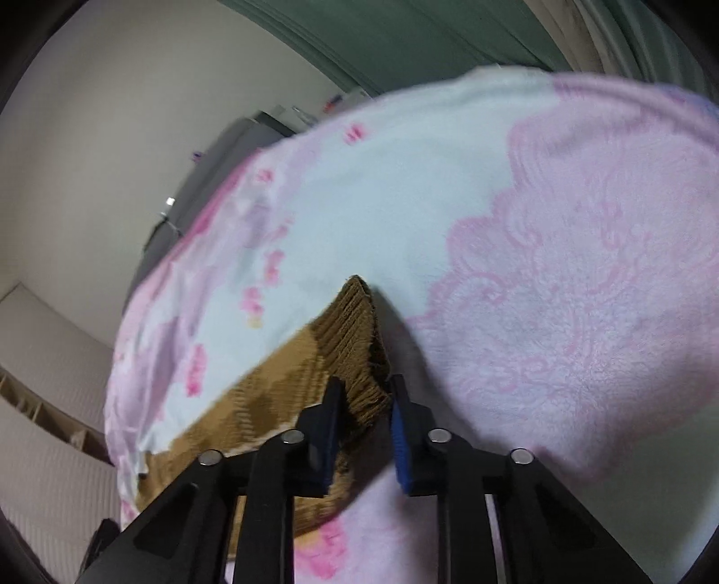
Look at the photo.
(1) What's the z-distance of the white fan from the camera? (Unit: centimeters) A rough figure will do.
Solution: Not in the image
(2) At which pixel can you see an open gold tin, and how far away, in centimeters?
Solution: Not in this picture
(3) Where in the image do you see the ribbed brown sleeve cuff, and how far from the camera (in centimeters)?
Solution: (355, 342), 13 centimetres
